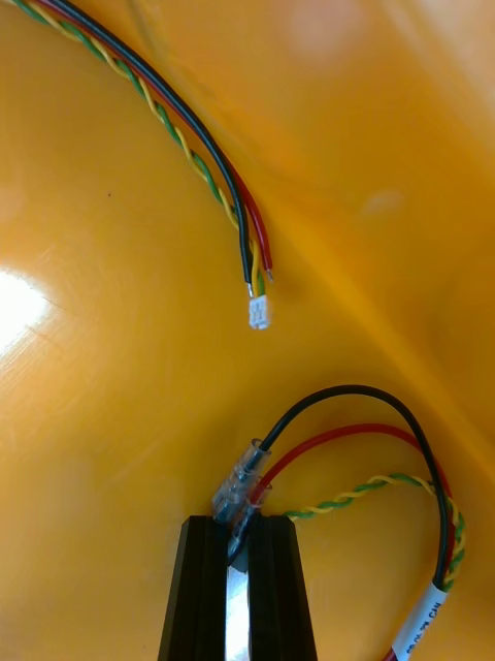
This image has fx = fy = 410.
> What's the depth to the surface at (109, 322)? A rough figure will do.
Roughly 9cm from the viewpoint.
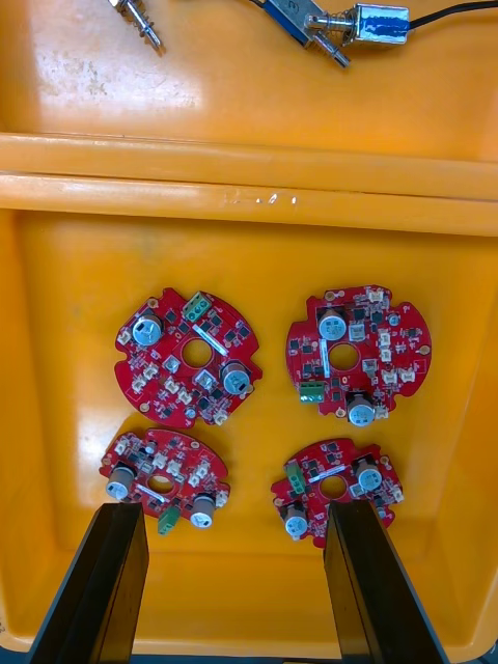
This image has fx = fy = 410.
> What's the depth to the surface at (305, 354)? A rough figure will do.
Roughly 27cm from the viewpoint.
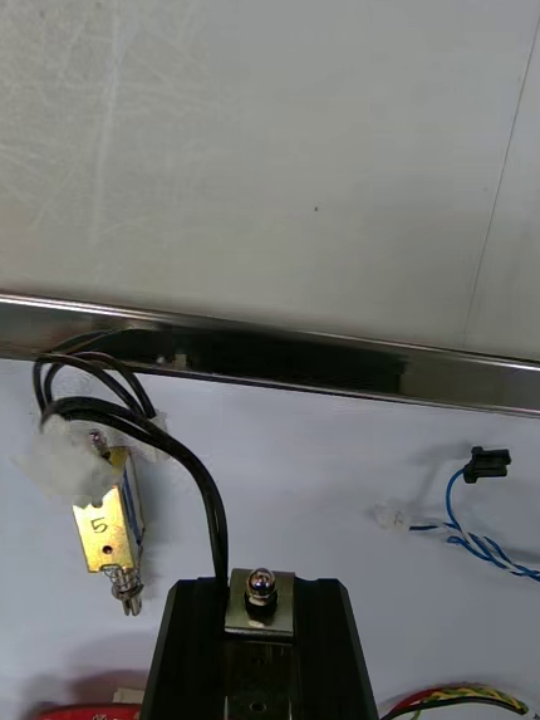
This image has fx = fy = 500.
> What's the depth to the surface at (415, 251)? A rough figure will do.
Roughly 13cm from the viewpoint.
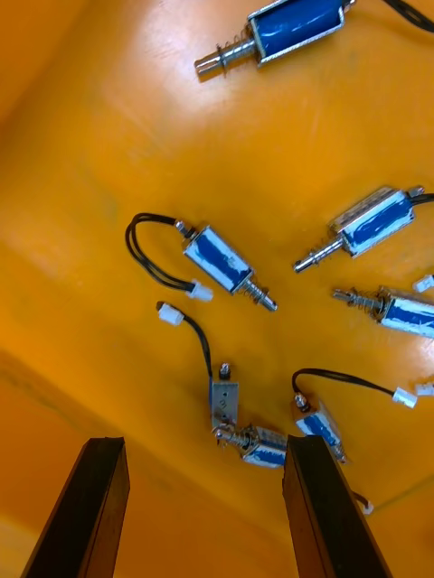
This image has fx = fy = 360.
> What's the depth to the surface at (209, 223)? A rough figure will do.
Roughly 16cm from the viewpoint.
